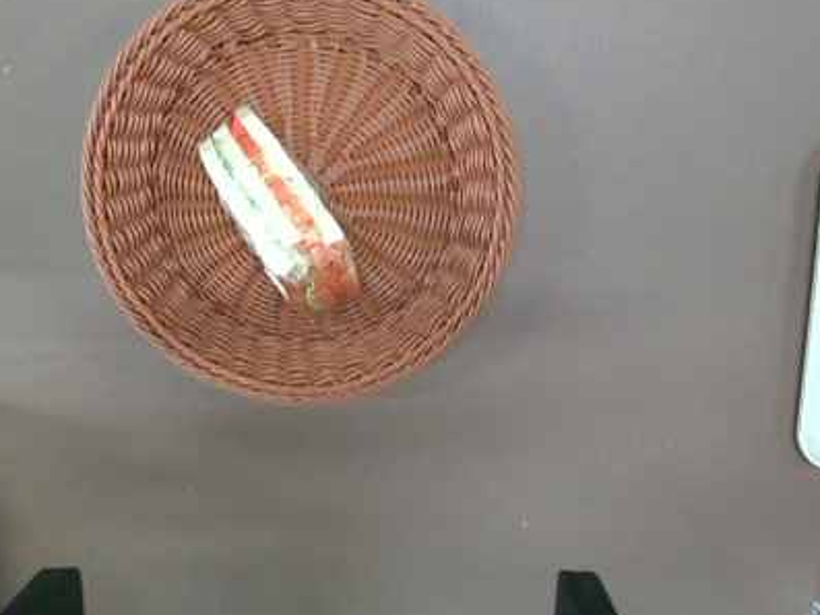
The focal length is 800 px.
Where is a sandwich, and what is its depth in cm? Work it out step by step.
Pixel: (279, 209)
Edges: (221, 125), (335, 300)
Size in the image = sqrt((335 - 221)^2 + (300 - 125)^2) = 209 px
True size ≈ 14.0 cm
Depth = focal length * true size / size in the image = 800 * 14.0 / 209 = 53.6 cm
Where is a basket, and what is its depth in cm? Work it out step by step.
Pixel: (420, 133)
Edges: (81, 182), (517, 182)
Size in the image = 517 - 81 = 436 px
True size ≈ 29.2 cm
Depth = focal length * true size / size in the image = 800 * 29.2 / 436 = 53.6 cm
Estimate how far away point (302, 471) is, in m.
0.648
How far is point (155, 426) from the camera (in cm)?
63.7
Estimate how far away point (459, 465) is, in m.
0.649
